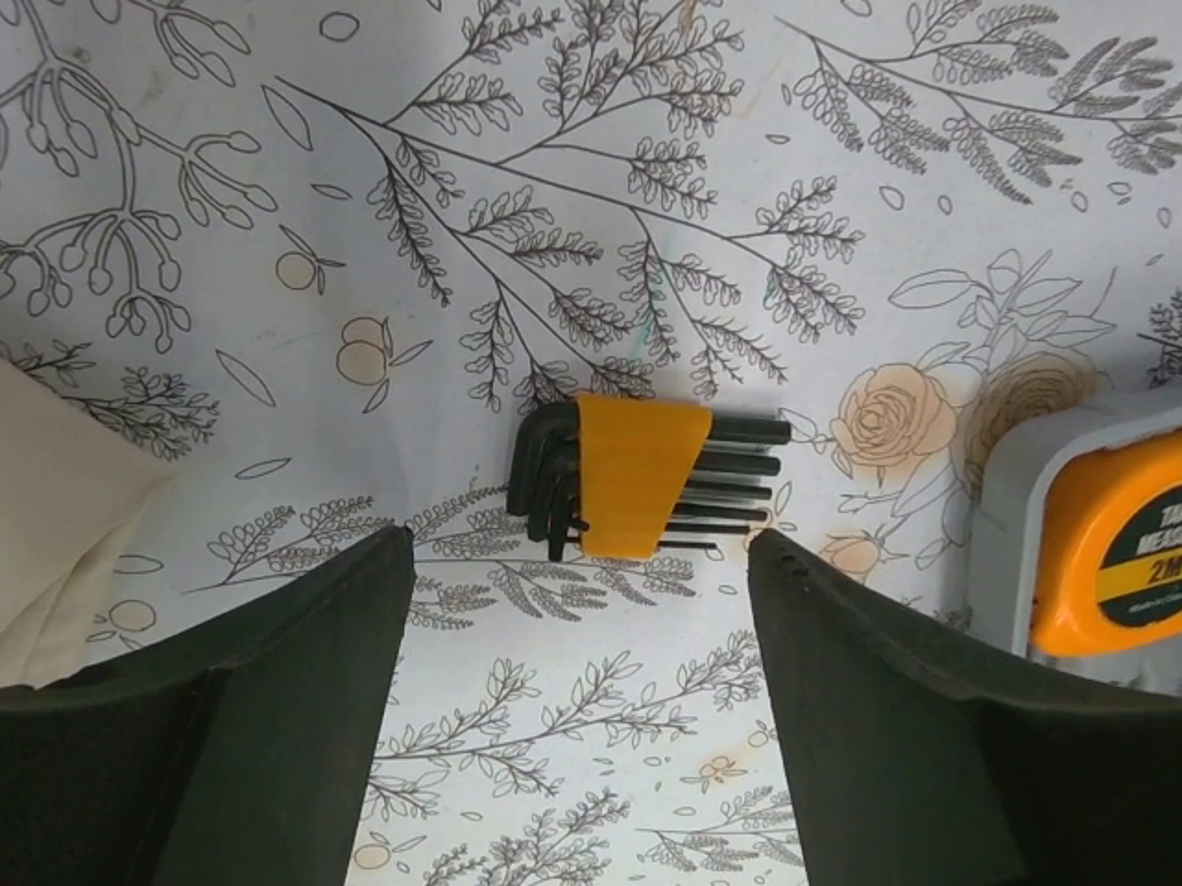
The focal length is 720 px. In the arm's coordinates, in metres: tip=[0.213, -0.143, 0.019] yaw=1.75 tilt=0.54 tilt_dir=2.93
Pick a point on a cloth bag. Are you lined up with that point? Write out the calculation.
Cloth bag: pixel (76, 484)
Spot straight below the gripper: (570, 527)
Error right in the picture: about -0.088 m
Error up in the picture: about 0.022 m
Picture right, in the arm's axes = (cos(yaw), sin(yaw)) = (cos(1.75), sin(1.75)) = (-0.178, 0.984)
Picture up, in the arm's axes = (-sin(yaw), cos(yaw)) = (-0.984, -0.178)
Move = error right * picture right + error up * picture up = -0.088 * (-0.178, 0.984) + 0.022 * (-0.984, -0.178) = (-0.006, -0.091) m
Goal = tip + move = (0.213, -0.143) + (-0.006, -0.091) = (0.207, -0.234) m
Distance to move = sqrt((-0.006)^2 + (-0.091)^2) = 0.091 m
Lined up (within 0.02 m)? 0.091 >= 0.02, so no
